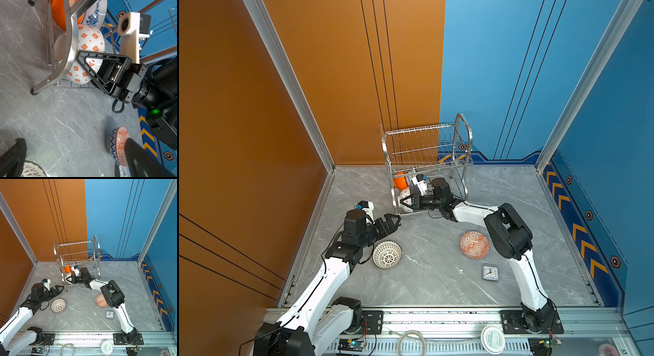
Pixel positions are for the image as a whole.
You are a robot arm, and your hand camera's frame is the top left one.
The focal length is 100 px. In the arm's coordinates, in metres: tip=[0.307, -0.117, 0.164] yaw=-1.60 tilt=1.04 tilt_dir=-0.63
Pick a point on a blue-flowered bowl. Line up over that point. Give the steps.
Blue-flowered bowl: at (95, 16)
Spot straight below the gripper: (20, 134)
Offset right in the image: about 0.081 m
Offset up in the image: about 0.236 m
Image right, in the arm's axes = (cos(yaw), sin(yaw)) = (cos(-1.60), sin(-1.60)) = (-0.029, -1.000)
Image up, in the arm's axes = (-sin(yaw), cos(yaw)) = (1.000, -0.029)
Move = offset right * image right + offset up * image up = 0.081 * (-0.029, -1.000) + 0.236 * (1.000, -0.029) = (0.234, -0.088) m
New position = tip + move = (0.307, -0.117) + (0.234, -0.088) = (0.541, -0.205) m
Length of the move = sqrt(0.234^2 + (-0.088)^2) = 0.250 m
Lined up already (within 0.02 m)? 0.250 >= 0.02, so no
